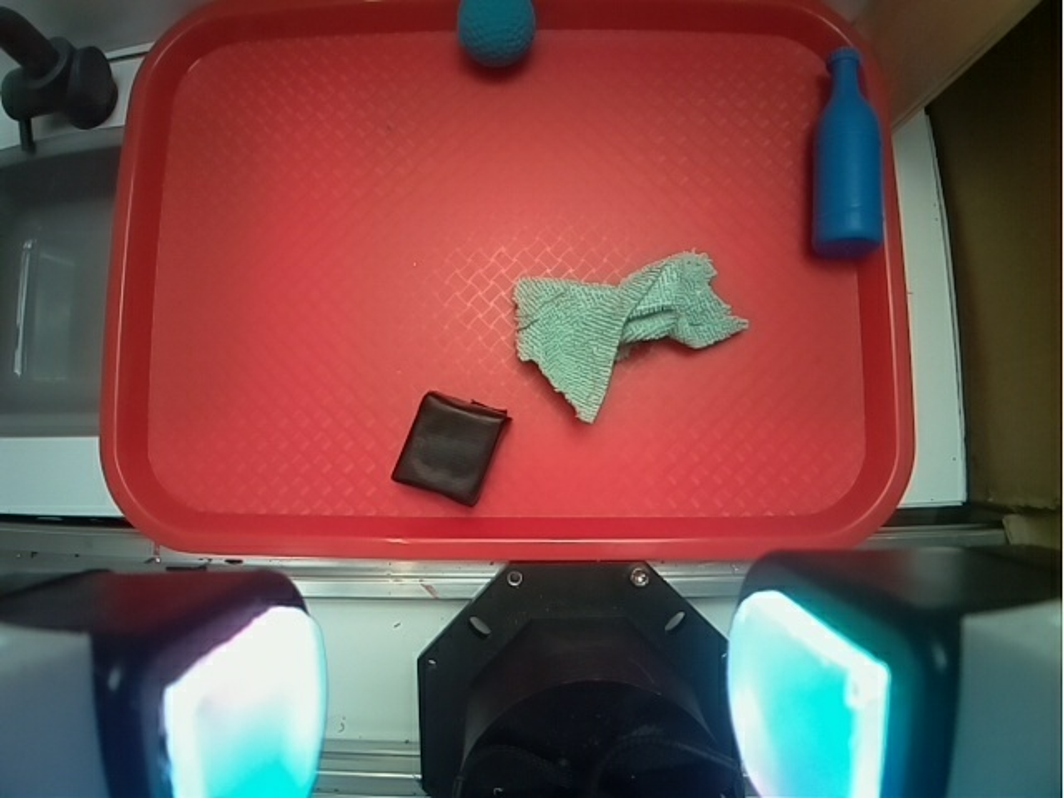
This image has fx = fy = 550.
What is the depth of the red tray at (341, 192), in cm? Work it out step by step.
True span ≈ 41.7 cm
Opposite edges: (112, 280), (901, 280)
Span in pixels = 901 − 112 = 789 px
Distance = focal length × true span ÷ span in pixels = 550 × 41.7 ÷ 789 = 29.1 cm
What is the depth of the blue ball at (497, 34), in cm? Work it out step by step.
True span ≈ 4.1 cm
Opposite edges: (458, 34), (534, 34)
Span in pixels = 534 − 458 = 76 px
Distance = focal length × true span ÷ span in pixels = 550 × 4.1 ÷ 76 = 29.7 cm
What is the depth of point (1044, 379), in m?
0.243
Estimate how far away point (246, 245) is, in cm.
29.0
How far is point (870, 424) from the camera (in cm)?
28.5
